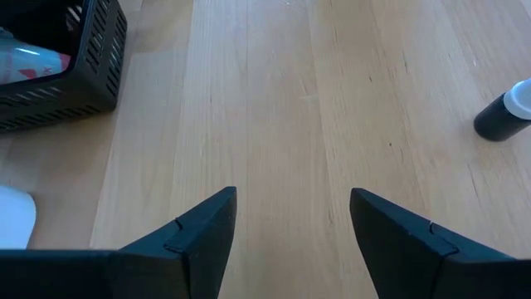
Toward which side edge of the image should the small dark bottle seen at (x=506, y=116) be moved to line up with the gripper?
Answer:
left
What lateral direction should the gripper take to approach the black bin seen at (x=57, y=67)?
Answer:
left
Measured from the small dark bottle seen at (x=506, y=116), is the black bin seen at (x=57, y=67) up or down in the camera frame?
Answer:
up
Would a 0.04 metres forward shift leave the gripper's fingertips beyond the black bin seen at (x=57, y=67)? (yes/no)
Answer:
no
